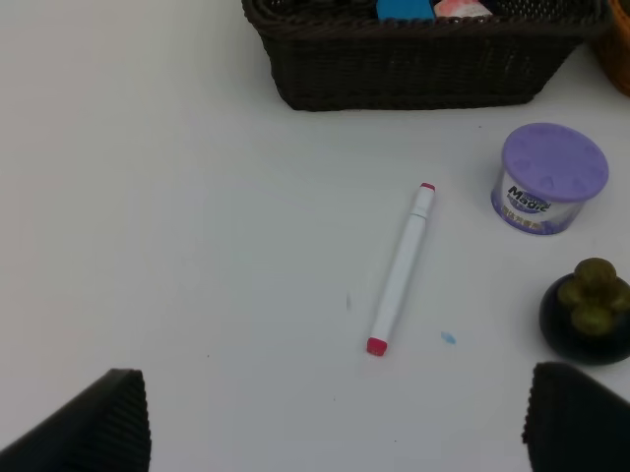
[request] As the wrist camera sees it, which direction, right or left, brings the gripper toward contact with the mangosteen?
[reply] right
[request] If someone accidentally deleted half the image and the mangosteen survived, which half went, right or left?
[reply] left
